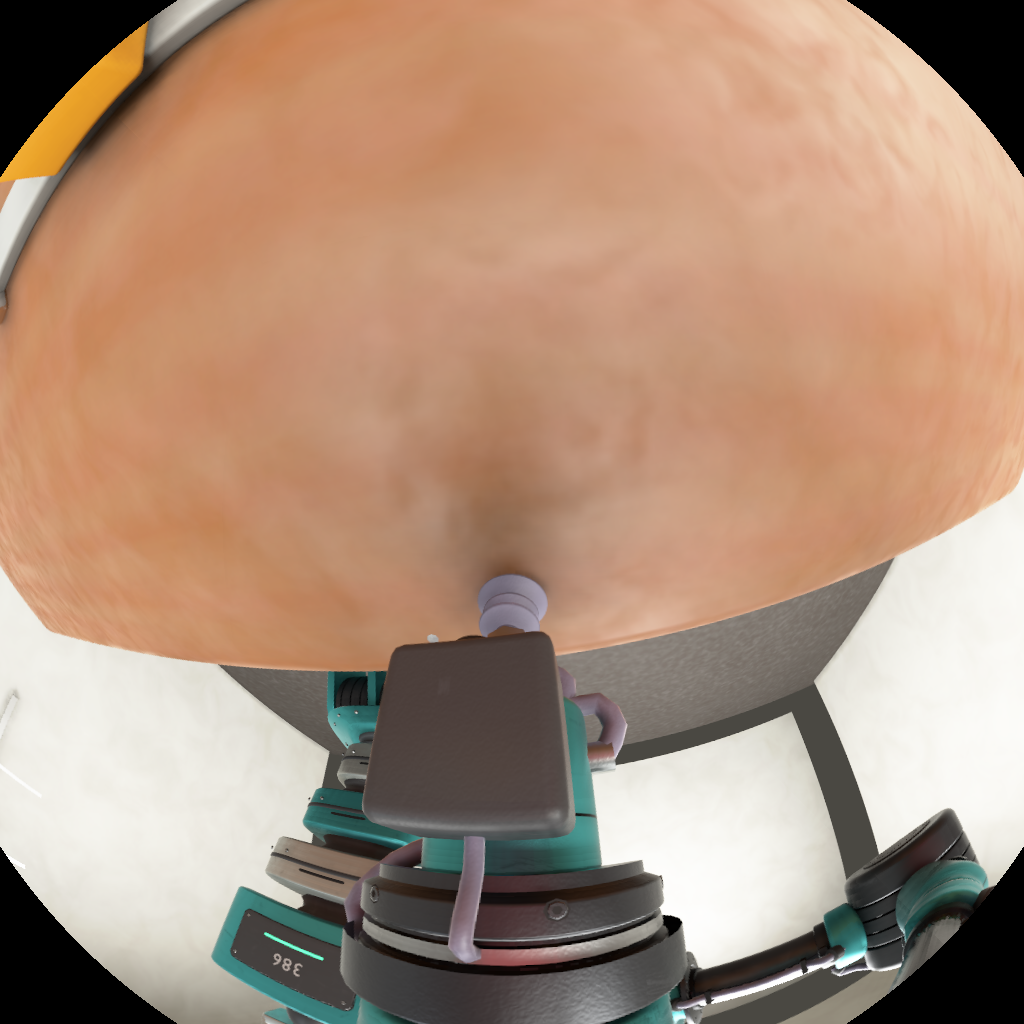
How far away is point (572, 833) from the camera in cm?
5.1

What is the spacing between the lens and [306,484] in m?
0.102

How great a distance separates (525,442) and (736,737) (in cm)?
454.5

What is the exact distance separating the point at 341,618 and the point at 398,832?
315 mm

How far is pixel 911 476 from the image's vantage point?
0.334ft

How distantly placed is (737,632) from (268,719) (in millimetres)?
3609

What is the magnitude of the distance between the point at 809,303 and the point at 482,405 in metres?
0.101

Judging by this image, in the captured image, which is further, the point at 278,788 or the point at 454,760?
the point at 278,788

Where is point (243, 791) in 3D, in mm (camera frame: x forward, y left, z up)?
(1725, 2090, -2175)

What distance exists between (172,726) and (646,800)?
413.9cm

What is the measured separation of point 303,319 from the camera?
0.074 metres

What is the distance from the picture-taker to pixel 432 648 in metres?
0.064

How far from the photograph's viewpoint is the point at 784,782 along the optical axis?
2353 millimetres

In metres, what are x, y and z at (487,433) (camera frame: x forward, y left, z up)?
(0.095, 0.006, 0.020)

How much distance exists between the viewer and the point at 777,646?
1.932m

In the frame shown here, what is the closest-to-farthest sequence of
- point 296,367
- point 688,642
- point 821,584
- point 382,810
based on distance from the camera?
point 382,810 < point 296,367 < point 821,584 < point 688,642

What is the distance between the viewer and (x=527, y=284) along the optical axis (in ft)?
0.239

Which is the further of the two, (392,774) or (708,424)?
(708,424)

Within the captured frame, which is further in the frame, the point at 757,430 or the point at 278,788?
the point at 278,788

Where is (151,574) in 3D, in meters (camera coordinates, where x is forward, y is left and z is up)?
(0.128, 0.193, -0.033)

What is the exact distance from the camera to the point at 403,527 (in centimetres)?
11.2

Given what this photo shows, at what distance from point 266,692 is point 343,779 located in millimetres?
2724

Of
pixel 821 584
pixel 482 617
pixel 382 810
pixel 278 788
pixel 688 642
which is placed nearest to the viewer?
pixel 382 810
